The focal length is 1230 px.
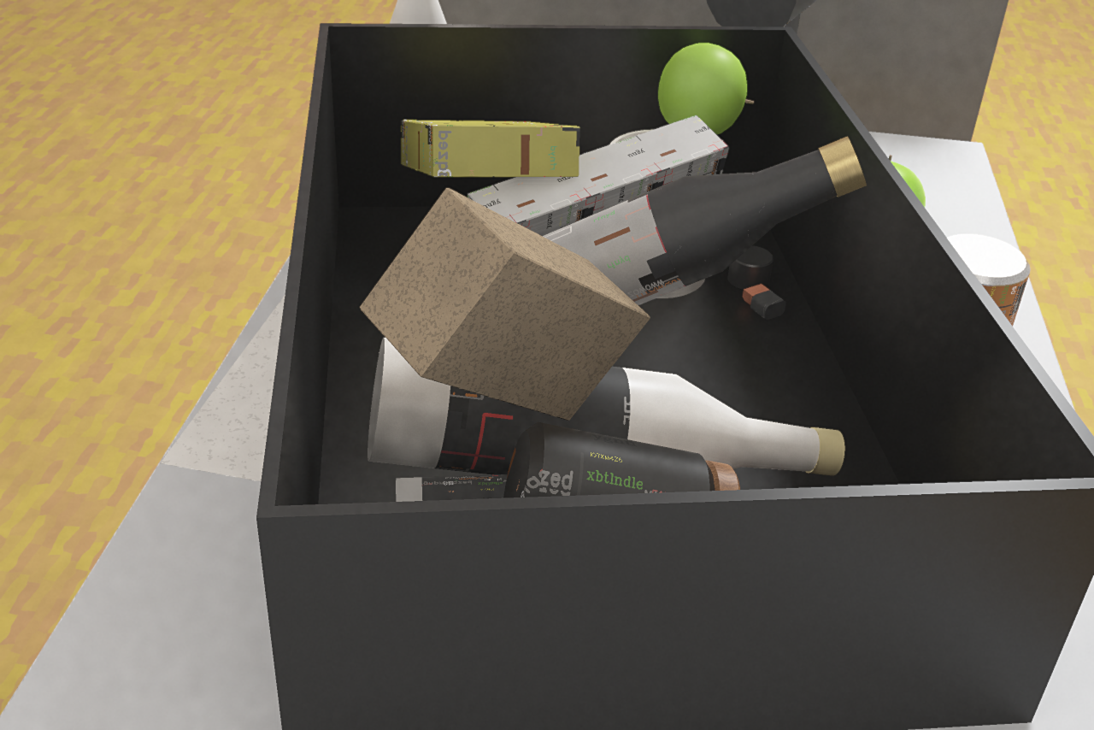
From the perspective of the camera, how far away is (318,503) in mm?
785

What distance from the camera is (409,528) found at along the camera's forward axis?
542 mm

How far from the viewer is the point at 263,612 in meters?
0.71

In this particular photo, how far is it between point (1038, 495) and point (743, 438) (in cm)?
23.0

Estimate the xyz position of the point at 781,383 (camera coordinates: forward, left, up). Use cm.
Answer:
(91.5, -17.5, -1.4)

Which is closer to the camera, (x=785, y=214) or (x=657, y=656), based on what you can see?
(x=657, y=656)

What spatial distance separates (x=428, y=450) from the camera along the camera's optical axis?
728mm

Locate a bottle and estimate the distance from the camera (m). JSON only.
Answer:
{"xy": [704, 220], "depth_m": 0.692}

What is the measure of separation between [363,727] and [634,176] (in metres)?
0.44

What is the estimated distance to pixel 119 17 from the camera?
3.64m

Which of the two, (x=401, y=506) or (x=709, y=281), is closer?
(x=401, y=506)

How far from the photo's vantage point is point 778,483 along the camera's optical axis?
82.2cm

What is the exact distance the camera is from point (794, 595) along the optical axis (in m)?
0.59

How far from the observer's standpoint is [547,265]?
0.59 m

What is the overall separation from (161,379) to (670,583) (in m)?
1.79

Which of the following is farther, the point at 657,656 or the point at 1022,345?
the point at 1022,345

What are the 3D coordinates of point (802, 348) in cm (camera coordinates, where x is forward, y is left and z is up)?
(95.5, -19.8, 1.3)

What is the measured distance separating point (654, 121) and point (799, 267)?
0.19m
